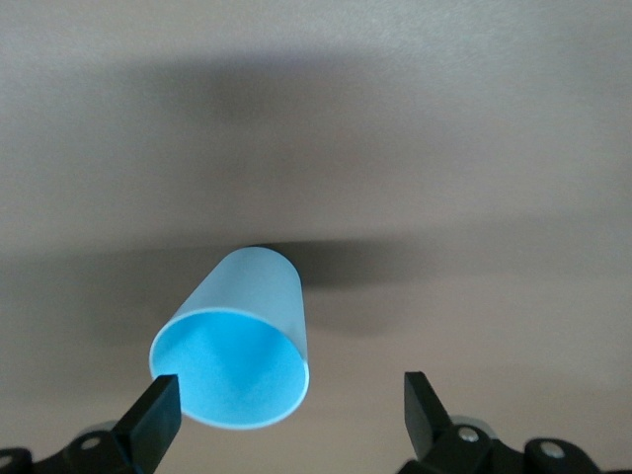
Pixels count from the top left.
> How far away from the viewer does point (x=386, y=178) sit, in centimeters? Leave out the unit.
22.2
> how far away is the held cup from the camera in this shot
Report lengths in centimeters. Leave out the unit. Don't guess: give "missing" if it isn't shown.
missing
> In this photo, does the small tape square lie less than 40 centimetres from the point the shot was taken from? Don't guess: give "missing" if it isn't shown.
missing
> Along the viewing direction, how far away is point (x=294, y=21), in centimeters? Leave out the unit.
19.0
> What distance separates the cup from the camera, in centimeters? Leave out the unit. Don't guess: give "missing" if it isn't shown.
25.0
